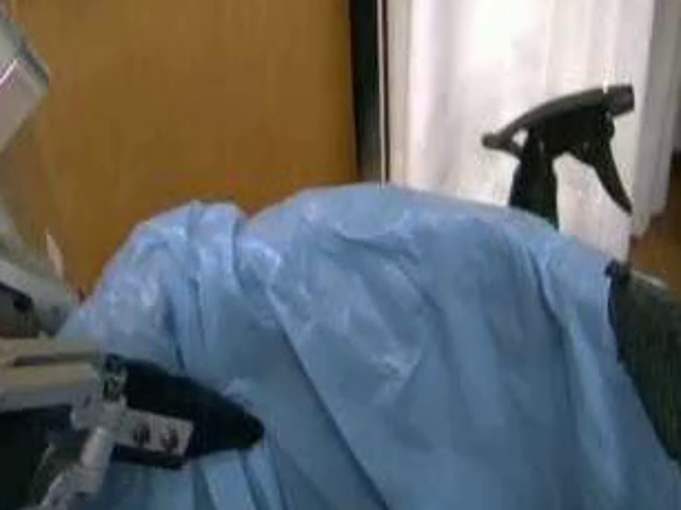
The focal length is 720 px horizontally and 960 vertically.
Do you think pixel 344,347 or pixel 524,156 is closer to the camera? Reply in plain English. pixel 344,347
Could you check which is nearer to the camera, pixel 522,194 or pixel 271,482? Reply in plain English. Should be pixel 271,482.
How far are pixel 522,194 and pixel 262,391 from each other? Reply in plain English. Straight line: 35.5 cm.
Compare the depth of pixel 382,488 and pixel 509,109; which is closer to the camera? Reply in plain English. Looks like pixel 382,488.
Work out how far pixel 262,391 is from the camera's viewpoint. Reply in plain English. It's roughly 22.9 cm from the lens.
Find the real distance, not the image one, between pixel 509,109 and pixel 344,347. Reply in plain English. My estimate is 44.2 cm.
